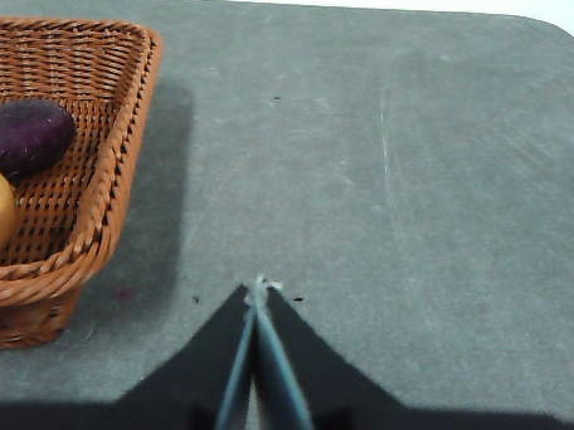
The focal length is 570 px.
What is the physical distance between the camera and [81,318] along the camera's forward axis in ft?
0.90

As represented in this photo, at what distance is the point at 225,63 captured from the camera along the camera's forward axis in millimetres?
542

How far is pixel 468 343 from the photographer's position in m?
0.29

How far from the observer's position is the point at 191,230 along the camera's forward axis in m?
0.34

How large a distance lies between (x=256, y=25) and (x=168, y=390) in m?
0.61

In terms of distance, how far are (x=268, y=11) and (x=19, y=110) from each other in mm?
438

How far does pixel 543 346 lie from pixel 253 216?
0.563 ft

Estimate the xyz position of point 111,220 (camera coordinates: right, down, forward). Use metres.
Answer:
(-0.073, 0.002, 0.235)

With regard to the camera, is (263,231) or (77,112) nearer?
(263,231)

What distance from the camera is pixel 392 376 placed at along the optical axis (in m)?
0.27

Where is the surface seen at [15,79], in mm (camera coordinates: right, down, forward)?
(-202, -101, 412)

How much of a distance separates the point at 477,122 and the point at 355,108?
4.06 inches

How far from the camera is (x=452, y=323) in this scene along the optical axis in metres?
0.30

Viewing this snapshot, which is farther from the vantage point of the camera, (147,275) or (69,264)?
(147,275)

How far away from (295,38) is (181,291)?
15.96 inches

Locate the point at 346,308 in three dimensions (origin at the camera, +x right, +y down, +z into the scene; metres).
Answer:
(0.031, 0.049, 0.299)

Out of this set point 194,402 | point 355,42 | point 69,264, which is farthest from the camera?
point 355,42

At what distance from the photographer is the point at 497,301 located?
12.44 inches

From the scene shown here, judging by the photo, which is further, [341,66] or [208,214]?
[341,66]

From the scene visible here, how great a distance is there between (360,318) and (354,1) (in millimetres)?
525

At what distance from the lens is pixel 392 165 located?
1.372 feet

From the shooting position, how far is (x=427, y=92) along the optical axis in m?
0.53

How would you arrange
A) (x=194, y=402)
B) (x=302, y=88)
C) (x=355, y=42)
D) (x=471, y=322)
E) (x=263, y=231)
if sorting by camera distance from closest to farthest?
(x=194, y=402) → (x=471, y=322) → (x=263, y=231) → (x=302, y=88) → (x=355, y=42)
